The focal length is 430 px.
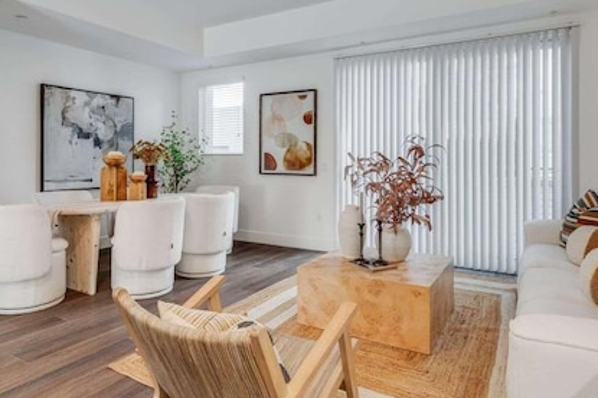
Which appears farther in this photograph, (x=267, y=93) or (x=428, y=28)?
(x=267, y=93)

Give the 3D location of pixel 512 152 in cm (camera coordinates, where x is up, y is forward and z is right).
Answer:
(47, 421, 207)

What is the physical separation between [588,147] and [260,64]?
3.84 meters

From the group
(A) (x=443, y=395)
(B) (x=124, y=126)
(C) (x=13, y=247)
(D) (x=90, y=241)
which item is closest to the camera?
(A) (x=443, y=395)

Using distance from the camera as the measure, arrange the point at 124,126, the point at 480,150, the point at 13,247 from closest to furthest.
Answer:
the point at 13,247 < the point at 480,150 < the point at 124,126

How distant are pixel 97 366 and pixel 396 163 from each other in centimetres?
356

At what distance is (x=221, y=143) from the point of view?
6.15 metres

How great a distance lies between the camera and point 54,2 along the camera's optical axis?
3.63m

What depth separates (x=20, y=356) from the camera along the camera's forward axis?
2545 millimetres

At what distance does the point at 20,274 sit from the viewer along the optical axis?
3.10 meters

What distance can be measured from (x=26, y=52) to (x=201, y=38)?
1980mm

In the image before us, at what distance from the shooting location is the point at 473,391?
224 centimetres

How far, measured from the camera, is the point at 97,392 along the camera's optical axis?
7.21 feet

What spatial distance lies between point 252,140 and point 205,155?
894 mm

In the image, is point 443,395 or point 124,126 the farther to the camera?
point 124,126

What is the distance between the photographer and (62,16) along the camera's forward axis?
12.4 feet

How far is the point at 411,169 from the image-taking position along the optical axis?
311cm

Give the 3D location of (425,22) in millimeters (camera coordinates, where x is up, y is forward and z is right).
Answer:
(1713, 4022, 1219)

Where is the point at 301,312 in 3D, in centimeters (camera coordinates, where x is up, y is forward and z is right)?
(-77, 303, 1)

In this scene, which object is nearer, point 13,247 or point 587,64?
point 13,247

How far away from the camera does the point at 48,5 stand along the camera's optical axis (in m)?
3.59

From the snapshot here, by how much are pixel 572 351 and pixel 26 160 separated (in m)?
5.01

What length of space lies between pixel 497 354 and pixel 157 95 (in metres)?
5.20
